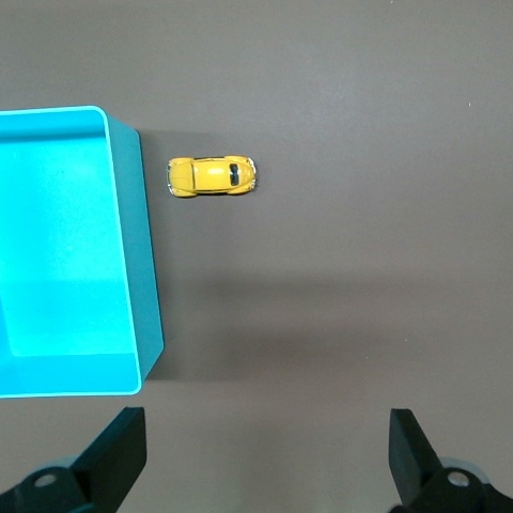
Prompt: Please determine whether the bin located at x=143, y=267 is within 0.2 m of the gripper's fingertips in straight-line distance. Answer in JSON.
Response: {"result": false}

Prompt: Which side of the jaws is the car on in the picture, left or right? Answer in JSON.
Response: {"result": "left"}

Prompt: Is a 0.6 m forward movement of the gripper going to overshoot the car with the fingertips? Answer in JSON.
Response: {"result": true}

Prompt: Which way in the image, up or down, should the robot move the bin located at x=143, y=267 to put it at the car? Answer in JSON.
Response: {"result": "up"}

